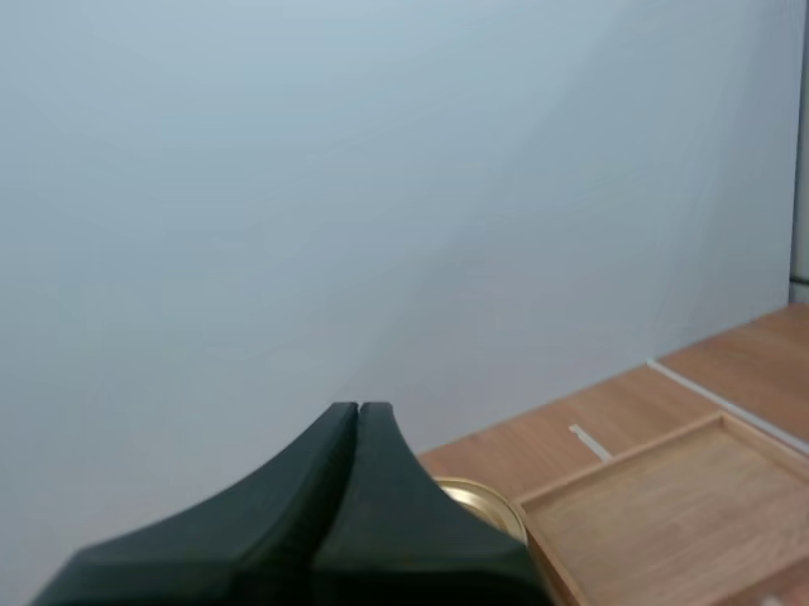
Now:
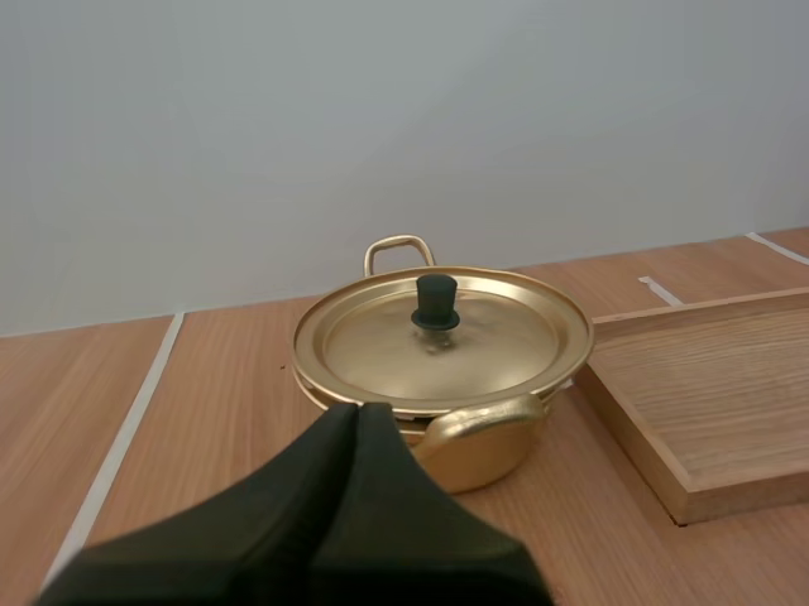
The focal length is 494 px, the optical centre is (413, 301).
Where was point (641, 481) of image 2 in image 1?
out of view
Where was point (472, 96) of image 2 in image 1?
[410, 325]
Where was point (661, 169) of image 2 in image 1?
[568, 336]
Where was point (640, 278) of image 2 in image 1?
[570, 427]
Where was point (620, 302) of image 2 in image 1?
[557, 458]
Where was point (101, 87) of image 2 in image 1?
[128, 386]
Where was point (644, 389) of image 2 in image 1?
[579, 552]
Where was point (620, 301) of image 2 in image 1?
[557, 456]
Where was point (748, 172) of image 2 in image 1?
[635, 320]
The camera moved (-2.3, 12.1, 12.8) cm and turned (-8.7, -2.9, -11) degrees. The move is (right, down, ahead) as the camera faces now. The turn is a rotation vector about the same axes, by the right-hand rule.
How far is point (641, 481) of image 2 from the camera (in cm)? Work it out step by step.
Match in image 1: out of view, so can't triangulate
Estimated depth: about 27.1 cm
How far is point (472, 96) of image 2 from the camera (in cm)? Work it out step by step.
Match in image 1: (410, 325)
Lens distortion: small
Without the rotation = (410, 325) rotated by (8.7, 2.9, 11) degrees = (438, 252)
Disparity in y = 252 - 96 = 156 px
Pixels from centre = 252 - 301 = -49 px
Depth = (focal length * move down - pixels from centre * move ahead) / disparity = (494 * 12.1 - (-49) * 12.8) / 156 = (5977.4 - (-627.2)) / 156 = 6604.6 / 156 = 42.3 cm
